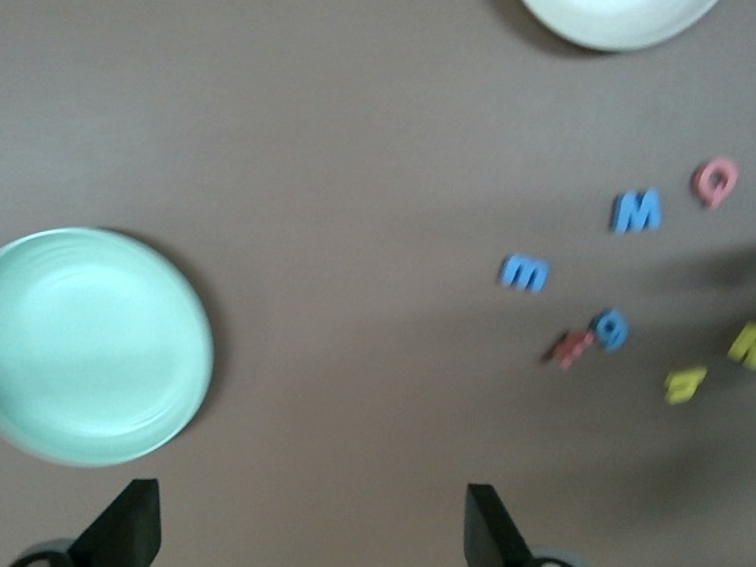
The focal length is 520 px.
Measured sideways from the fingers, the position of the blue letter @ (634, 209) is 10.1 inches to the right.
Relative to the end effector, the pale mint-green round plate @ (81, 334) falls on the left.
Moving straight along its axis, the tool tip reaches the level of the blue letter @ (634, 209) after 11.4 inches.
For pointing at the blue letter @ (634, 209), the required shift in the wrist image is up.
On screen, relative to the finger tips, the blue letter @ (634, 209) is higher.
